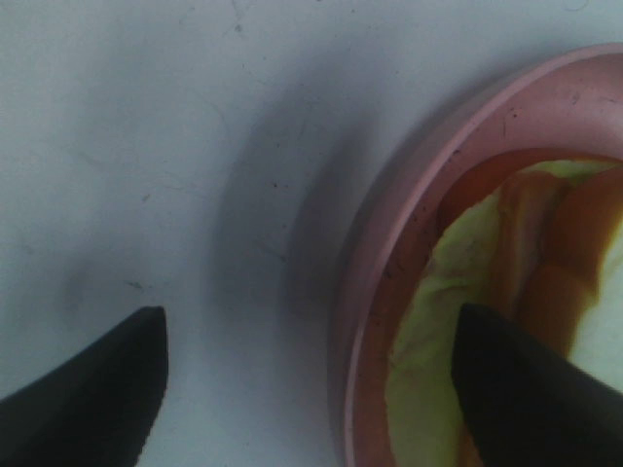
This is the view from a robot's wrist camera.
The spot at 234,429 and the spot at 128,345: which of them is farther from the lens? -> the spot at 234,429
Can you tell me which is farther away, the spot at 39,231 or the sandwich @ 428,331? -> the sandwich @ 428,331
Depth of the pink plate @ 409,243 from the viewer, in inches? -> 6.2 inches
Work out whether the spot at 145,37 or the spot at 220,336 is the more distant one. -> the spot at 220,336
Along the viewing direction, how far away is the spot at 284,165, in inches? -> 6.0 inches
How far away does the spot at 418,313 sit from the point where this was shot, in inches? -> 6.3 inches
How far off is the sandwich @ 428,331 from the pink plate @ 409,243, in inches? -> 1.2 inches
